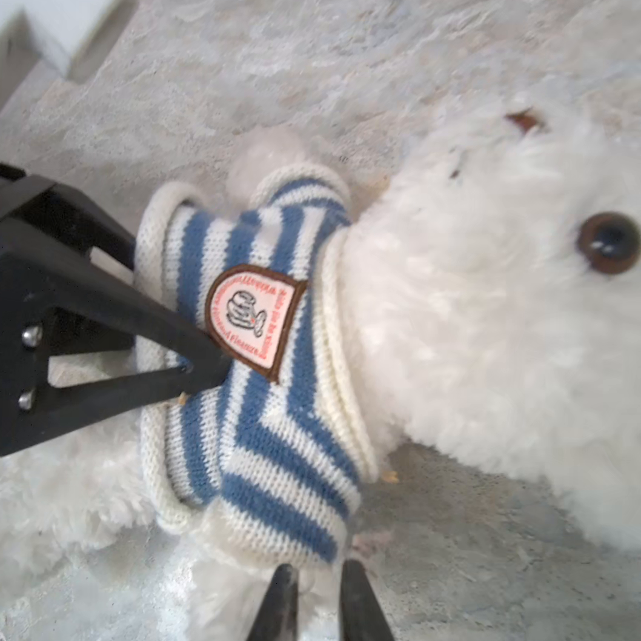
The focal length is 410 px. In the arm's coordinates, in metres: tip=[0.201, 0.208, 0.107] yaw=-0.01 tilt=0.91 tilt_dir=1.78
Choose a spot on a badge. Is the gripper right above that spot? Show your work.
Badge: at (251, 318)
Spot straight below the gripper: (331, 577)
Error right in the picture ≈ -0.022 m
Error up in the picture ≈ 0.074 m
Picture right, in the arm's axes = (cos(yaw), sin(yaw)) = (cos(-0.01), sin(-0.01)) = (1.000, -0.010)
Picture up, in the arm's axes = (-sin(yaw), cos(yaw)) = (0.010, 1.000)
Move = error right × picture right + error up × picture up = -0.022 × (1.000, -0.010) + 0.074 × (0.010, 1.000) = (-0.021, 0.074) m
Target = tip + move = (0.201, 0.208) + (-0.021, 0.074) = (0.180, 0.282) m
Length of the move = √((-0.021)² + 0.074²) = 0.077 m
Lined up (within 0.02 m)? 0.077 ≥ 0.02, so no
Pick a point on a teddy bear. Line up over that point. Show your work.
Teddy bear: at (567, 339)
Spot straight below the gripper: (331, 577)
Error right in the picture ≈ 0.069 m
Error up in the picture ≈ 0.055 m
Picture right, in the arm's axes = (cos(yaw), sin(yaw)) = (cos(-0.01), sin(-0.01)) = (1.000, -0.010)
Picture up, in the arm's axes = (-sin(yaw), cos(yaw)) = (0.010, 1.000)
Move = error right × picture right + error up × picture up = 0.069 × (1.000, -0.010) + 0.055 × (0.010, 1.000) = (0.070, 0.054) m
Target = tip + move = (0.201, 0.208) + (0.070, 0.054) = (0.271, 0.262) m
Length of the move = √(0.070² + 0.054²) = 0.088 m
Already lined up (within 0.02 m)? 0.088 ≥ 0.02, so no
